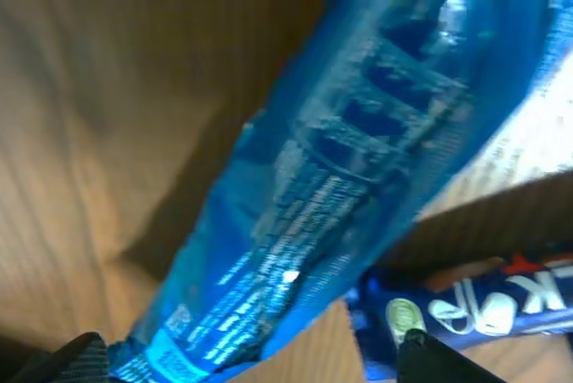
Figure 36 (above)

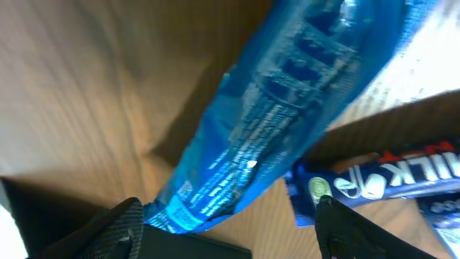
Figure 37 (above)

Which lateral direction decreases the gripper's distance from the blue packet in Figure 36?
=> right
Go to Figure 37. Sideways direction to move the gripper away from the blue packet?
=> left
